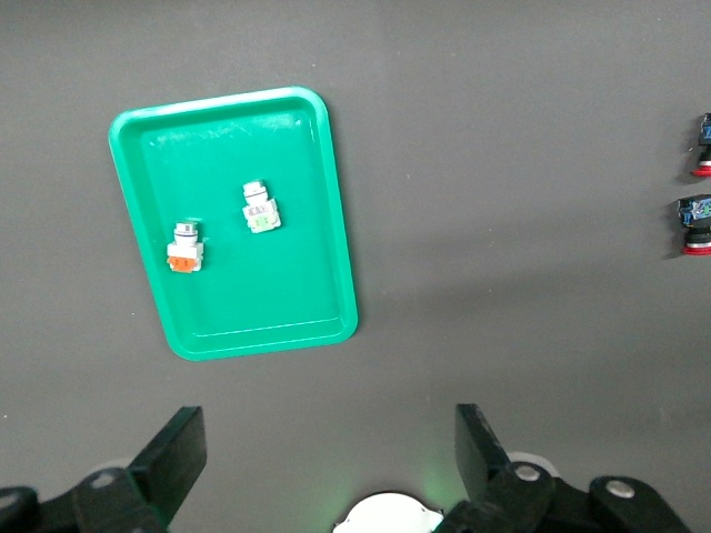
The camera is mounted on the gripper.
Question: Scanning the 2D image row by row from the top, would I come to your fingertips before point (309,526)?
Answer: Yes.

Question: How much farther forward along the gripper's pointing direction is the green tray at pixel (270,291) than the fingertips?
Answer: 43.4 cm.

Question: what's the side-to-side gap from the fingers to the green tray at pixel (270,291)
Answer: 11.3 cm to the left.

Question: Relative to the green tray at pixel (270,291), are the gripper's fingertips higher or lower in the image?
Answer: Lower.

